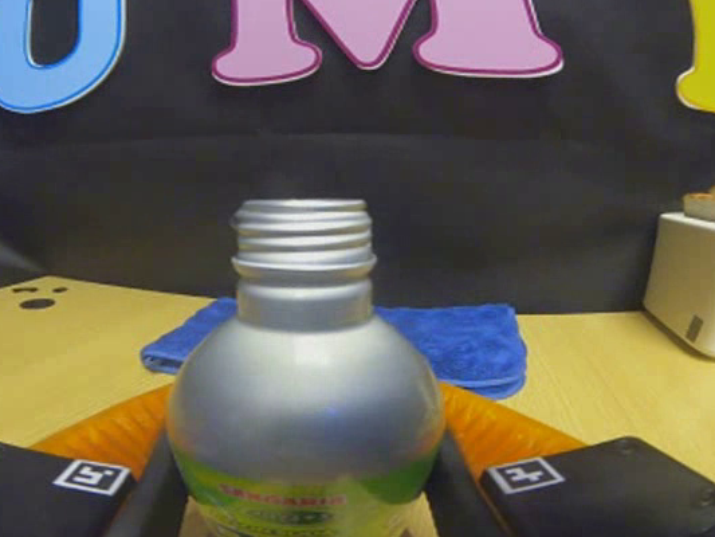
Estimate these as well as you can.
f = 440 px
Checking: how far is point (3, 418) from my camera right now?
Roughly 25.0 centimetres.

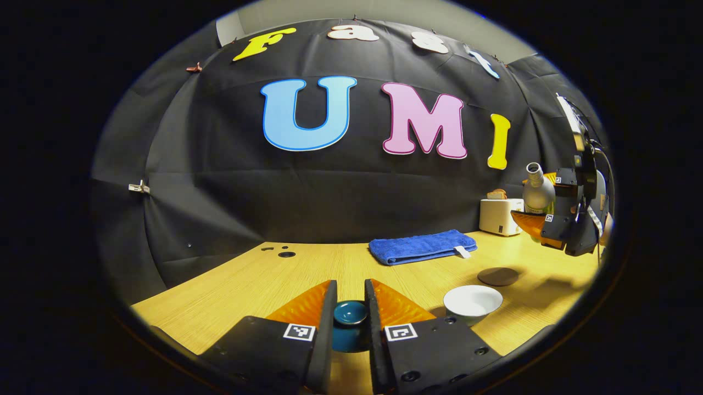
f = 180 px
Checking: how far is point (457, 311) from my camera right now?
Roughly 13.8 centimetres.

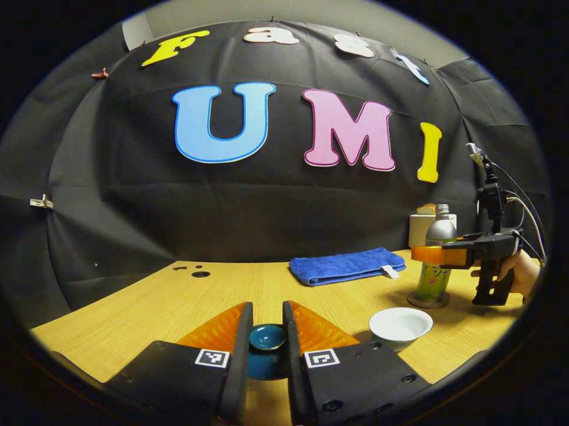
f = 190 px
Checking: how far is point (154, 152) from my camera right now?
Roughly 47.2 centimetres.

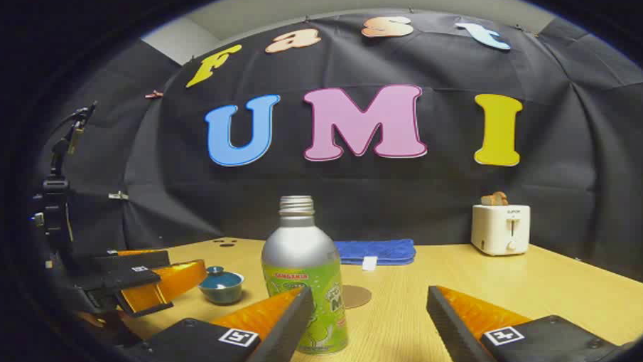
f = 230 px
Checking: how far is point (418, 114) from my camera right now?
Roughly 60.9 centimetres.

